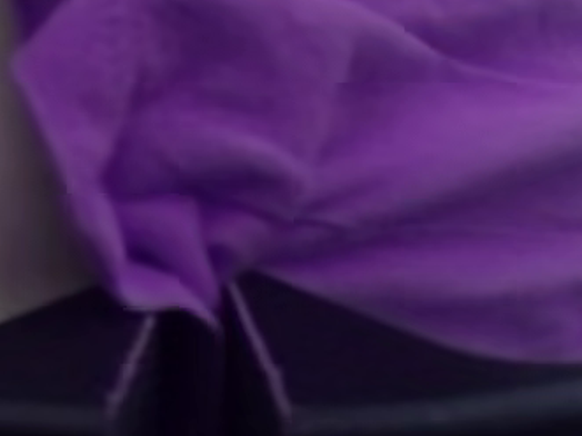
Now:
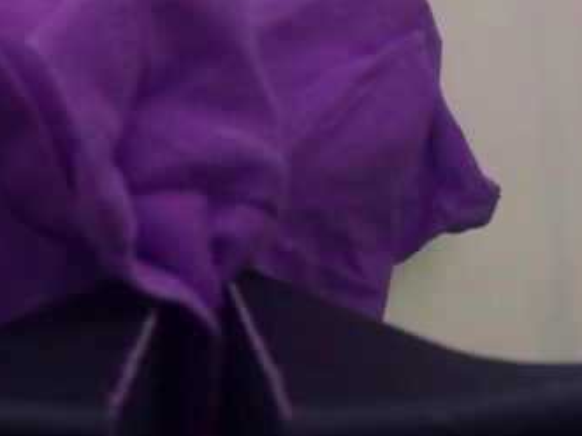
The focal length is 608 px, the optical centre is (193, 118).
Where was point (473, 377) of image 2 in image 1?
on the gripper
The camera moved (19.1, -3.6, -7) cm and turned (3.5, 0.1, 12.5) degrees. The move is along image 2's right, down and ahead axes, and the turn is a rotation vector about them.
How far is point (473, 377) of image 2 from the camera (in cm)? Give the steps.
In image 1: it moves with the camera, so can't triangulate
Depth by eye: about 4.6 cm
